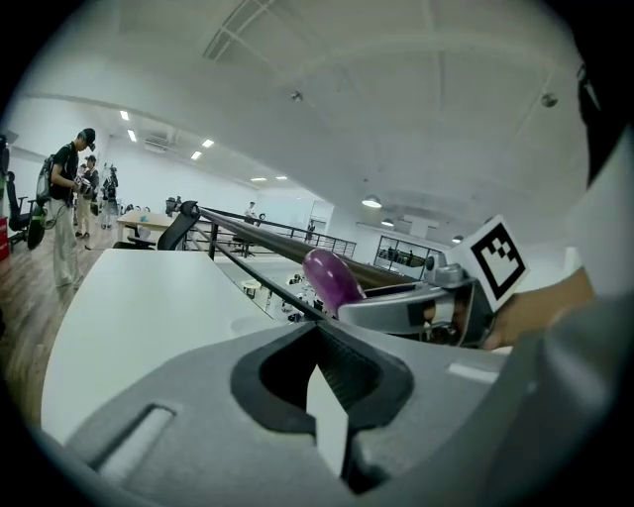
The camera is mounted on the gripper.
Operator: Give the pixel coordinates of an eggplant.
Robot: (332, 280)
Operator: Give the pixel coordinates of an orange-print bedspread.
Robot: no orange-print bedspread visible
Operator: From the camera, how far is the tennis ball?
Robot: not in this picture
